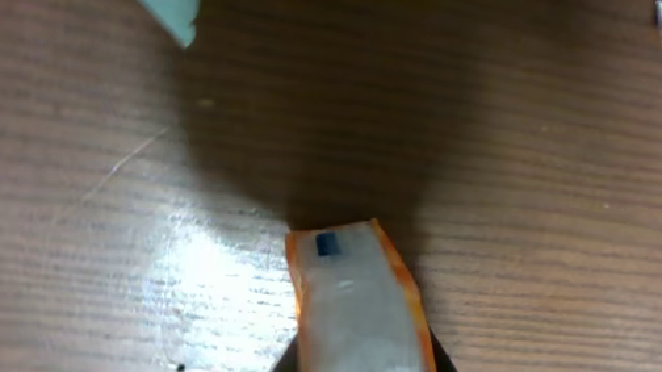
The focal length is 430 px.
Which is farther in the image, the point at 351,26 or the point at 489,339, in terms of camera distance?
the point at 489,339

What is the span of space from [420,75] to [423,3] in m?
0.01

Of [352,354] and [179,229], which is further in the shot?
[179,229]

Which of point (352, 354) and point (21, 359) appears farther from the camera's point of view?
point (21, 359)

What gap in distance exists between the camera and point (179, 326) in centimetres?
11.7

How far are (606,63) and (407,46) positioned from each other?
49 millimetres

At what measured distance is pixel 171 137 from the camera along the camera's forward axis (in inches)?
3.83

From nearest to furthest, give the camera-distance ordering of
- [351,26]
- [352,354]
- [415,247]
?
1. [352,354]
2. [351,26]
3. [415,247]

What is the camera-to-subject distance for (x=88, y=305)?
0.11 m

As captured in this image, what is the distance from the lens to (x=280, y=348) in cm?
12.2

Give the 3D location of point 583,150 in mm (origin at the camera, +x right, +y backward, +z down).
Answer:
(66, -106, -9)

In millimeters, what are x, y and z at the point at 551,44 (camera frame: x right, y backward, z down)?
(51, -96, -33)

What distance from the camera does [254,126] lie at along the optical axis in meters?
0.10

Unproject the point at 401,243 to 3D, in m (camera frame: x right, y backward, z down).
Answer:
(0.019, -0.113, 0.015)

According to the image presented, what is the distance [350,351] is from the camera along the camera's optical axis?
6.8 centimetres

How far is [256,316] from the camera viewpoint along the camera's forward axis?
117mm

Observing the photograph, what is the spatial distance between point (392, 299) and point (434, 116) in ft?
0.15

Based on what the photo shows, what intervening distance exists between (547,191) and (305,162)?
0.06m

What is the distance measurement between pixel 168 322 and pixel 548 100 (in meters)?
0.11

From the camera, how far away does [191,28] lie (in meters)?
0.09

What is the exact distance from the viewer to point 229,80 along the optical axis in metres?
0.09

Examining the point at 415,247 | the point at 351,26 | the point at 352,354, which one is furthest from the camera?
the point at 415,247
